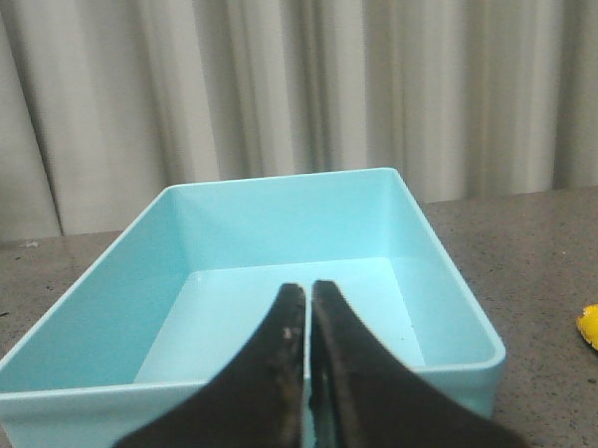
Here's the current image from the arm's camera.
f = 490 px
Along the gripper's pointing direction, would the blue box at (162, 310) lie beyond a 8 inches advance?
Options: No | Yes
Yes
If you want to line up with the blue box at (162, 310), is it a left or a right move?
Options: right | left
left
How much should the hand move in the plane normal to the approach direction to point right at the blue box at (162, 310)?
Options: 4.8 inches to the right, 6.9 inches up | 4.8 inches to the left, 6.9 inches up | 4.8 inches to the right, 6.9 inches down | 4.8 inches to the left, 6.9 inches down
4.8 inches to the left, 6.9 inches down
